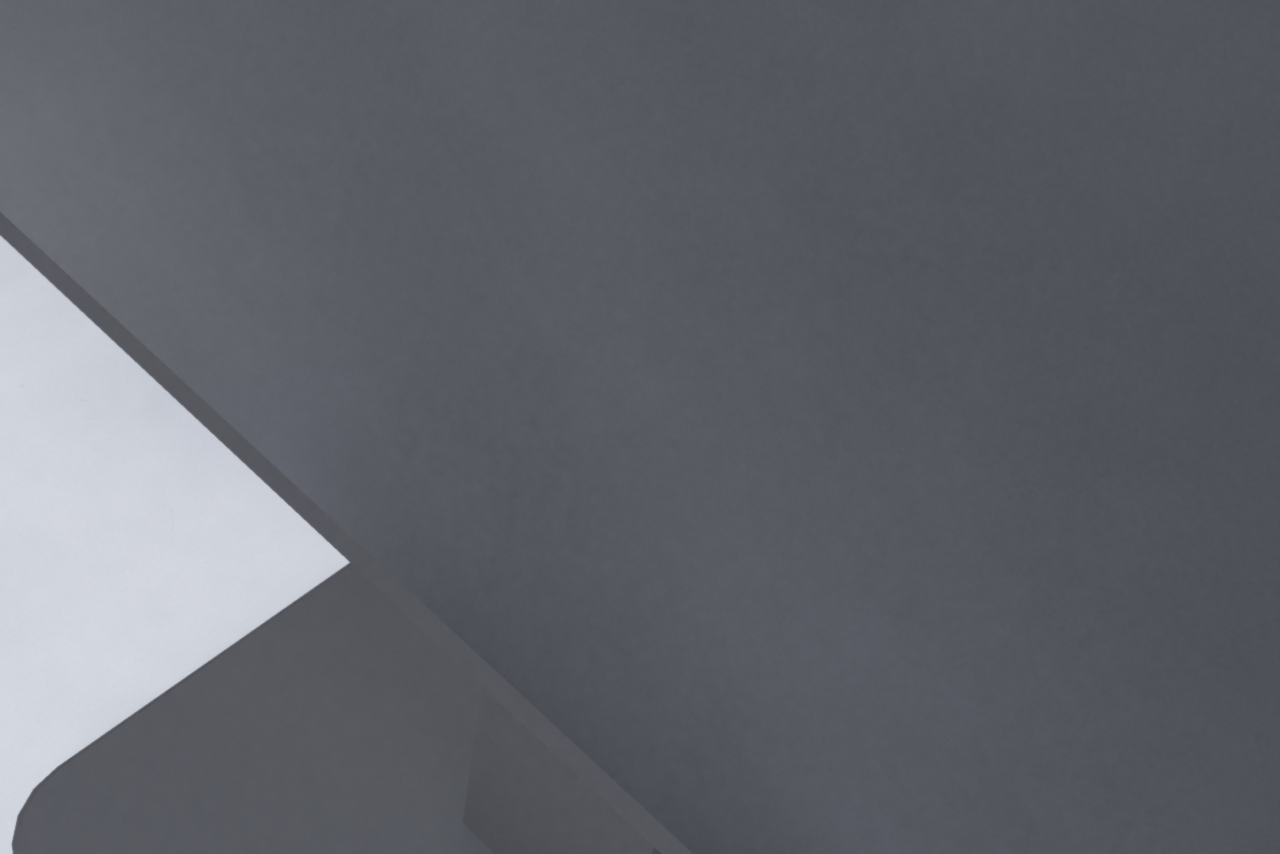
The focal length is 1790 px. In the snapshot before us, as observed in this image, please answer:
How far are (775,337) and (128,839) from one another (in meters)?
0.267

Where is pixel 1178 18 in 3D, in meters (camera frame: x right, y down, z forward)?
(0.056, -0.042, 0.185)

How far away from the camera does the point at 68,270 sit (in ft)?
1.418

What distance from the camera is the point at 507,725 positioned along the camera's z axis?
1.356 feet

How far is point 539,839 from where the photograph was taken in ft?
1.424

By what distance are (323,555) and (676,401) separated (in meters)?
0.263

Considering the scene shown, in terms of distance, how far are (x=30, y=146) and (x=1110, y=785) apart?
0.283 m

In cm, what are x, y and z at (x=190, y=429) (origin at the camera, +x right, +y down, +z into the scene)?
(-13.7, 0.1, 54.6)

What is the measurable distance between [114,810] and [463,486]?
0.550 ft

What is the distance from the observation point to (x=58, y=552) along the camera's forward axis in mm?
511

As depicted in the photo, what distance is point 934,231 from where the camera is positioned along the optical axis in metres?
0.224

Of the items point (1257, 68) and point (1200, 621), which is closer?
point (1257, 68)

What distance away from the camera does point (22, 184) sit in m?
0.425

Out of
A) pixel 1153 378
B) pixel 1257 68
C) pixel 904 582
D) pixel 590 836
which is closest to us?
pixel 1257 68

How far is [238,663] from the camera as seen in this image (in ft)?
1.589

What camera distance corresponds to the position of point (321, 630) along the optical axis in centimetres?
49.5

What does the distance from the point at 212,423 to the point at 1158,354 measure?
265mm

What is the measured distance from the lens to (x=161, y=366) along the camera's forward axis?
42.3 centimetres

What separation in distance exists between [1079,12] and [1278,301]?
38mm

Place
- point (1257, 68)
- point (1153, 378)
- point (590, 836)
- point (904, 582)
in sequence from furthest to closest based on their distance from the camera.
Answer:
point (590, 836) > point (904, 582) > point (1153, 378) > point (1257, 68)

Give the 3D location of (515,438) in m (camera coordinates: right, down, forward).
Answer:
(-0.023, 0.002, 0.324)

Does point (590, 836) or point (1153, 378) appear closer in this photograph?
point (1153, 378)
